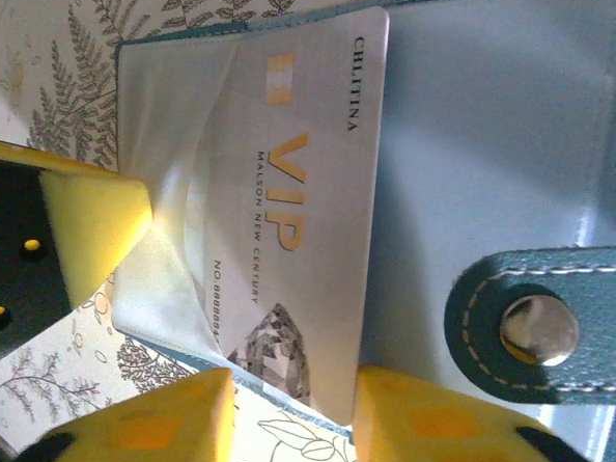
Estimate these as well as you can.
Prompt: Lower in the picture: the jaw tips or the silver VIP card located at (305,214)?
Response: In the picture, the jaw tips appear lower than the silver VIP card located at (305,214).

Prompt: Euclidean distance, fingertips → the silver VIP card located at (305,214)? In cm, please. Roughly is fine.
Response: Close to 4cm.

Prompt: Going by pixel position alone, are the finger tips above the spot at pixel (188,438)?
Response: Yes.

